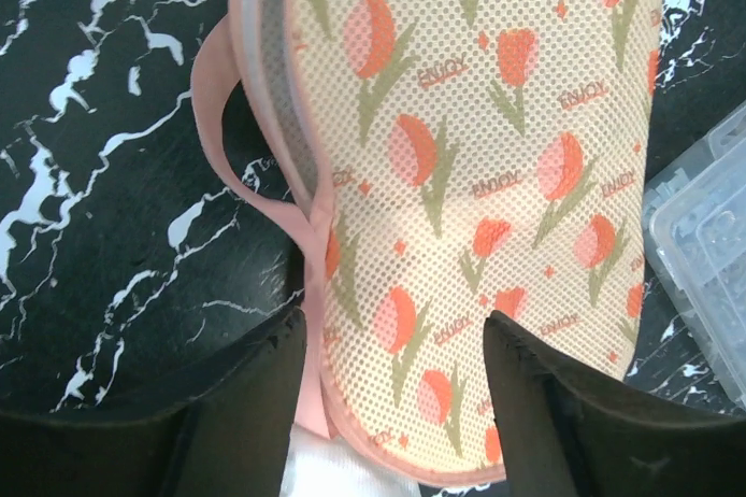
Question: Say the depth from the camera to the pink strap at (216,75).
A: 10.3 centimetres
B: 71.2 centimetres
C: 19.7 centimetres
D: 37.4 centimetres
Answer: C

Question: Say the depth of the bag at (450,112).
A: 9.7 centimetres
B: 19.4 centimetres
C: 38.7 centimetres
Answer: B

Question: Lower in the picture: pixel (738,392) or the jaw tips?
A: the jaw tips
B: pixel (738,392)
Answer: B

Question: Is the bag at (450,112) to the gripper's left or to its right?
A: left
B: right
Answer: B

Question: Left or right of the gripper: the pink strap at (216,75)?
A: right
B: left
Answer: B

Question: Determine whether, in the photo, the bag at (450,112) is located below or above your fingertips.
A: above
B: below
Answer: A

